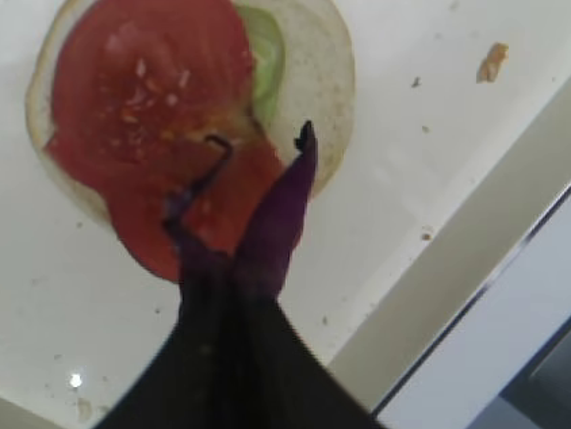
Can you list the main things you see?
Bread, tomato slices, a green slice, crumbs, dark gripper tips
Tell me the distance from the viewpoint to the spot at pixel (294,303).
23.6 cm
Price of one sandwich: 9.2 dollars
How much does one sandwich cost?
One sandwich costs 9.2 dollars.
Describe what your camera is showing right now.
Dark, purplish gripper tips reach over a round piece of bread topped with tomato slices and a bit of something green, on a white surface scattered with crumbs.
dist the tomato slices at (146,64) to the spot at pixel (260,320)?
8.8 cm
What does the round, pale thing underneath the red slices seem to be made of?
It looks like it's made of bread.
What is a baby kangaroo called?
A joey
